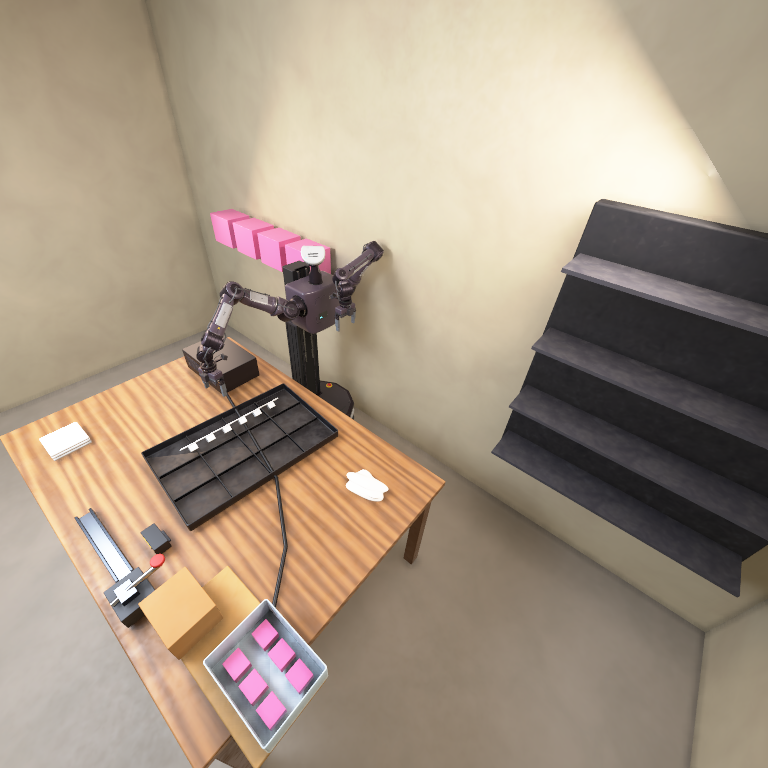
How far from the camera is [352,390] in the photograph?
3000 millimetres

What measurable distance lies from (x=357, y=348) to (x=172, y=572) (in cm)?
175.7

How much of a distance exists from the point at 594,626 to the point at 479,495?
0.89m

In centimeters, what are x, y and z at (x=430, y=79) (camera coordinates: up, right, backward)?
(126.5, 19.3, -154.2)

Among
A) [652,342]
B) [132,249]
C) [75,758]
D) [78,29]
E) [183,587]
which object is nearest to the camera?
[183,587]

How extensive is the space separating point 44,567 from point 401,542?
1.94m

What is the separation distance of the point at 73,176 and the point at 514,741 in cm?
407.4

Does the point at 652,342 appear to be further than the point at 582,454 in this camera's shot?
No

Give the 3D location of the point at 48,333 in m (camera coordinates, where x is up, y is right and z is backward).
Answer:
(0.382, -2.537, -2.807)

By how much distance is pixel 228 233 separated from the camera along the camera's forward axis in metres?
2.67

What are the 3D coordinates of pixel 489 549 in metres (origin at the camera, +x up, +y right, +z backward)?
(-0.991, 0.632, -2.223)

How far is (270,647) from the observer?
1.15 m

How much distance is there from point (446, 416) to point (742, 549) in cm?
147.4

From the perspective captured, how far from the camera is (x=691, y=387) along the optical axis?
1.32m

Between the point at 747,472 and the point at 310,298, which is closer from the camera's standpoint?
the point at 747,472

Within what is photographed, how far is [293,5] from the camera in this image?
177.4 cm

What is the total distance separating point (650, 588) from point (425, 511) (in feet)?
4.58

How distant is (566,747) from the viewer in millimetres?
1578

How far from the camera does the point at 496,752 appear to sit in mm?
1553

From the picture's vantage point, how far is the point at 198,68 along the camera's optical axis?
7.837ft

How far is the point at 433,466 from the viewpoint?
266.8cm

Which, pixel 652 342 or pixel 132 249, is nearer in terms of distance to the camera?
pixel 652 342

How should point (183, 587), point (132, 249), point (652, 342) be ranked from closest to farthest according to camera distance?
point (183, 587) < point (652, 342) < point (132, 249)
